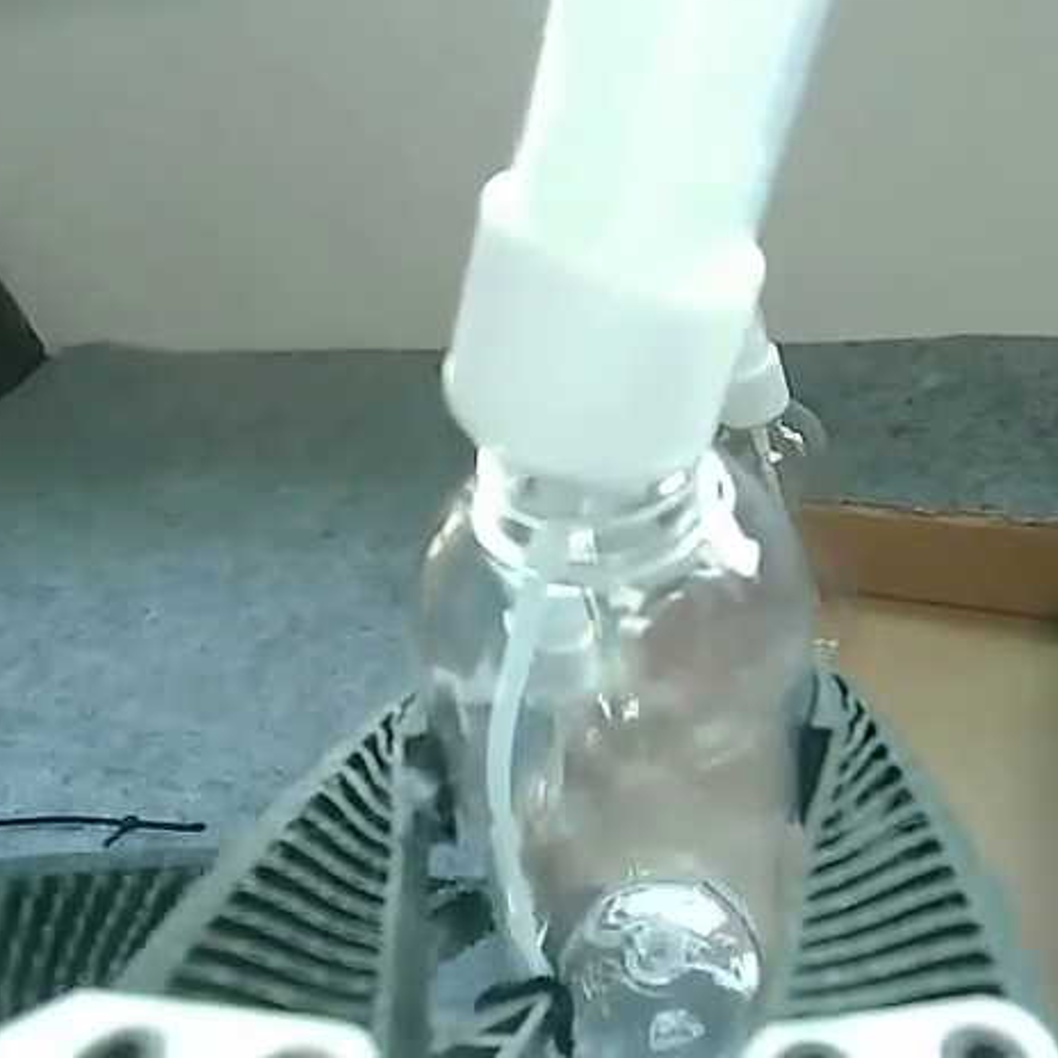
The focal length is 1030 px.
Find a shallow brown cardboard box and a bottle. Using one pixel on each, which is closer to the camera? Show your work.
Shallow brown cardboard box: at (993, 635), depth ≈ 34.8 cm
Bottle: at (616, 641), depth ≈ 10.3 cm
Compare the depths: 10.3 < 34.8
Closer: bottle
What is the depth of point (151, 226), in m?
0.652
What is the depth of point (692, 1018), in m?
0.122
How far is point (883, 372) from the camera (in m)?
0.487
